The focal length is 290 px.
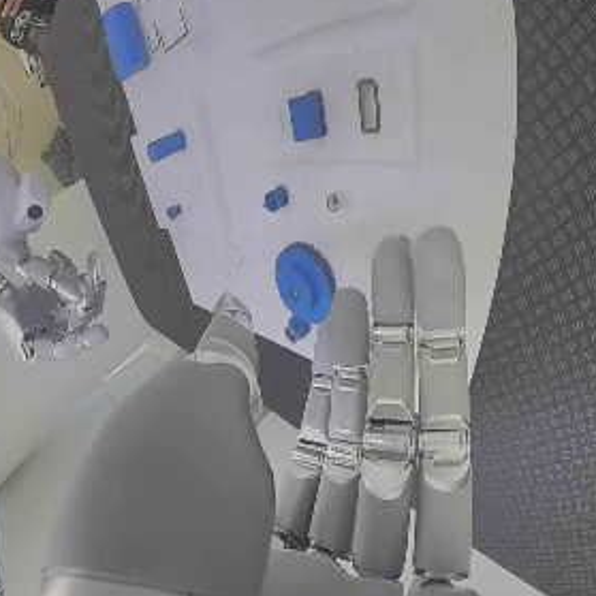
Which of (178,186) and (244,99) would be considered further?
(178,186)

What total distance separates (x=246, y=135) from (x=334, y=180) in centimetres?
7.9

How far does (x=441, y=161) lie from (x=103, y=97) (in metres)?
0.444

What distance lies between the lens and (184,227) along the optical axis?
0.333 m

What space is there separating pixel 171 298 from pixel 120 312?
1.310m

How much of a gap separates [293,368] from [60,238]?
1503 mm

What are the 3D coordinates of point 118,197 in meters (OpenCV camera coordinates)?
(-0.318, -0.164, 0.467)

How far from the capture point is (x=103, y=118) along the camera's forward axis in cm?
37.2

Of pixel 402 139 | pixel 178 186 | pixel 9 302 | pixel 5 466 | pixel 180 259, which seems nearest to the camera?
pixel 402 139

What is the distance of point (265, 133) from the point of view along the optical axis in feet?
0.691

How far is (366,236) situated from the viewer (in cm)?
20.3

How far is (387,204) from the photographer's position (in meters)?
0.182

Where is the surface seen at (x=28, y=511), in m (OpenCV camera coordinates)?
(-1.309, 0.765, 0.834)

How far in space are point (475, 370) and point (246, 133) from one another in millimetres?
220

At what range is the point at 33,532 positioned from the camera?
0.765 meters

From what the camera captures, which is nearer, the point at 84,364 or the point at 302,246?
the point at 302,246

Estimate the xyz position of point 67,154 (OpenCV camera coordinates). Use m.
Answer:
(-1.921, -1.137, 1.983)

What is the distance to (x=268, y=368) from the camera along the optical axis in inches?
15.25

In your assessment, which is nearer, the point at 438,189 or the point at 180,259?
the point at 438,189

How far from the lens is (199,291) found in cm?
41.1

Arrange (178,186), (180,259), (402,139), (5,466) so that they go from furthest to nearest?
(5,466) → (180,259) → (178,186) → (402,139)

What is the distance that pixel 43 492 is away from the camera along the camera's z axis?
3.025 feet

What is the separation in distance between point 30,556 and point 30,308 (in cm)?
134.2
